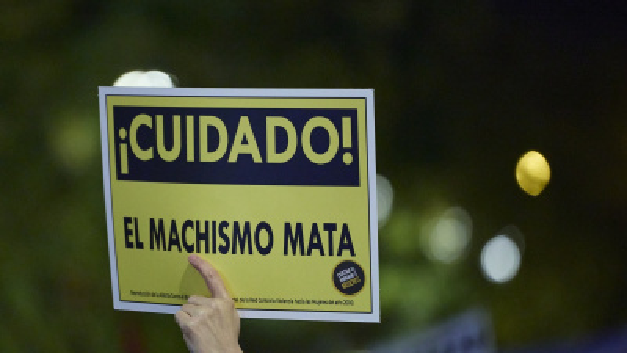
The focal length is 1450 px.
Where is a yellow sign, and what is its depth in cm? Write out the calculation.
Position in the image: (243, 200)
Endpoints: (105, 168), (375, 228)
Size in the image = √((375 − 105)² + (228 − 168)²) = 277 px
Actual size ≈ 41.0 cm
Depth = focal length × actual size ÷ size in the image = 1450 × 41.0 ÷ 277 = 214.6 cm
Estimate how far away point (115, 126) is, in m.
2.204
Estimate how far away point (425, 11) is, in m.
2.110
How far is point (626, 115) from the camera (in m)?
2.075
